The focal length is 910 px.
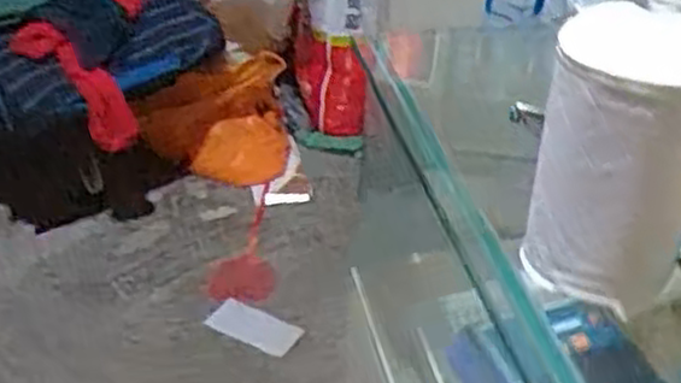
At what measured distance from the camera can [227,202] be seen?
195.9cm

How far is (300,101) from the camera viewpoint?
2.254 m

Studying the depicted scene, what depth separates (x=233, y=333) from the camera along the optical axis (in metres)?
1.648

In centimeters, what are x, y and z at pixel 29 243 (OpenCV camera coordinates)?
(-60.8, 10.2, 179.6)

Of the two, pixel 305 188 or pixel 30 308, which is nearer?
pixel 30 308

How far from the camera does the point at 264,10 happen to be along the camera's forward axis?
6.629ft

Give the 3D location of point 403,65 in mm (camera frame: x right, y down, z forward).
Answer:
(157, -315, 2262)

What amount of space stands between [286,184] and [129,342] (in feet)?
1.647

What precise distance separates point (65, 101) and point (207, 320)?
0.482m

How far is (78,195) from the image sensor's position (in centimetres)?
190.5

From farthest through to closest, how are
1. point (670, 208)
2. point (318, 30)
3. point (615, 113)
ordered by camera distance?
point (318, 30)
point (670, 208)
point (615, 113)

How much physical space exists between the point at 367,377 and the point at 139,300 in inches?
18.73

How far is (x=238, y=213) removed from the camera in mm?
1931

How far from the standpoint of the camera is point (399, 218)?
183.7 cm

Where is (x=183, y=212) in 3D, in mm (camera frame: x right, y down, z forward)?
(-330, 44, 1924)

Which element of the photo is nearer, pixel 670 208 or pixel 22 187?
pixel 670 208

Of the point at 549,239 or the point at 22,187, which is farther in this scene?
the point at 22,187

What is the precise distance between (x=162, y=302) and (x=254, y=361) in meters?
0.221

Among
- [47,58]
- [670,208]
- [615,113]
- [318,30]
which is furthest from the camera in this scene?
[318,30]

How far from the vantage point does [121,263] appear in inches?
69.43

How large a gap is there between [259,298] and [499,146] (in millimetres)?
977

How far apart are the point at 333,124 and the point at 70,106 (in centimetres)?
70.5

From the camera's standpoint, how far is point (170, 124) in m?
1.823
